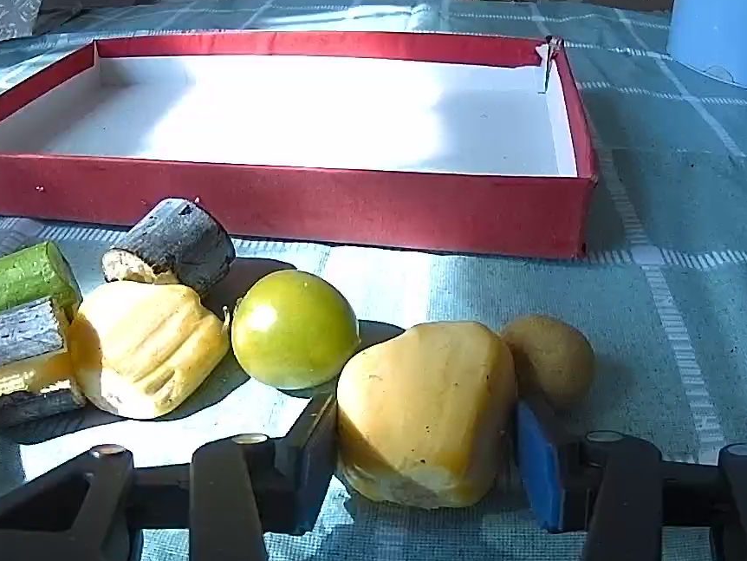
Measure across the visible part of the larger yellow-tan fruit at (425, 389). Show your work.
True size: about 4.0 cm
Opposite edges: (425, 324), (427, 507)
Apparent size = sqrt((427 - 425)^2 + (507 - 324)^2) = 183 px
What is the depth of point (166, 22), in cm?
57.0
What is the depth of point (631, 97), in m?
0.415
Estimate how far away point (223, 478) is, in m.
0.082
